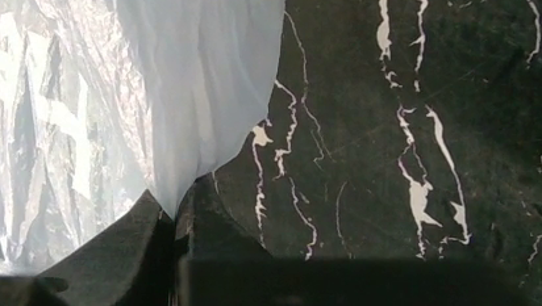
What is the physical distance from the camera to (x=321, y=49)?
18.0 cm

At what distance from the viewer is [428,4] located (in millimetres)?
149

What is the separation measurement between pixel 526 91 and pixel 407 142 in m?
0.040

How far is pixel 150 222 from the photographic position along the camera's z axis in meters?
0.101

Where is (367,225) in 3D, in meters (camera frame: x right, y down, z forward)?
(0.032, 0.025, 0.203)

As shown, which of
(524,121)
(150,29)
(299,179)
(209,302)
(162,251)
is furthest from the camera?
(299,179)

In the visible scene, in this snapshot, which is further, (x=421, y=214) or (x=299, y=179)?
(x=299, y=179)

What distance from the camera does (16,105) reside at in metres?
0.188

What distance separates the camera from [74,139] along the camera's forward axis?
18.0 cm

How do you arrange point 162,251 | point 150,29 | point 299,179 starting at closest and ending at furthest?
point 162,251 < point 150,29 < point 299,179

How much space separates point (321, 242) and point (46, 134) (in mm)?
110

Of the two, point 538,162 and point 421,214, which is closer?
point 538,162

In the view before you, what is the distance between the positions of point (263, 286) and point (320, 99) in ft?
0.521

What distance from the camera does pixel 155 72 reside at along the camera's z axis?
0.420 feet

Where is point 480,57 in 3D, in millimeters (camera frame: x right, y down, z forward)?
(52, -24, 147)

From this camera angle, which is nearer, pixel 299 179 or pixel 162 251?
pixel 162 251

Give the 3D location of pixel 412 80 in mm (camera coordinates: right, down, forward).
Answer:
(39, -20, 163)

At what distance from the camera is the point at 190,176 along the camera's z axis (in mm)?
132

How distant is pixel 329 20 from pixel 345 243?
0.085m

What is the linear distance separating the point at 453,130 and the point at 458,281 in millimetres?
134

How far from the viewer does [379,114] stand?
6.97 inches

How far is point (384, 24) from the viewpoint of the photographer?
0.161 meters
